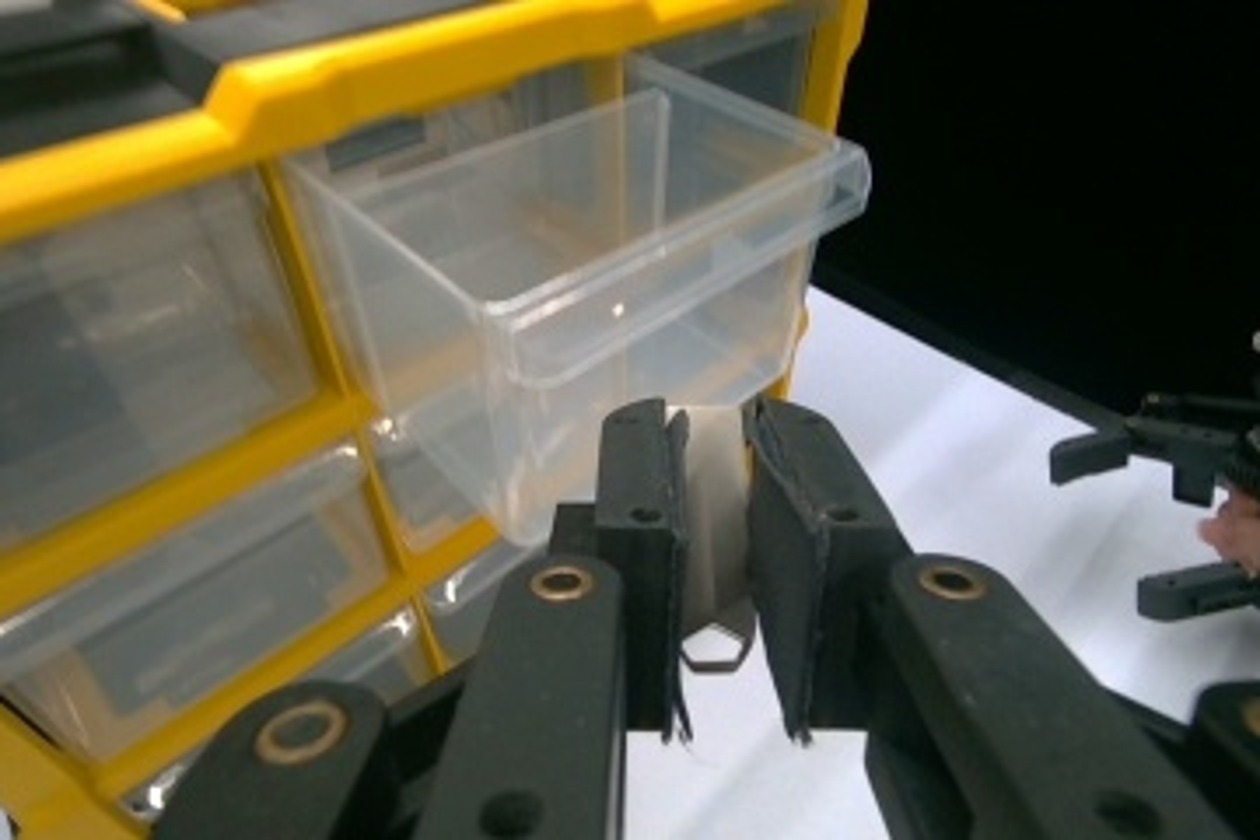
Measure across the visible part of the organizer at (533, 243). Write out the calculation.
Real size ≈ 14.6 cm
Edges: (364, 367), (867, 194)
Size in the image = √((867 − 364)² + (367 − 194)²) = 532 px
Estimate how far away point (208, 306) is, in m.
0.201
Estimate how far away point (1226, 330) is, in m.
1.063
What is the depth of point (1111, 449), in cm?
39.8
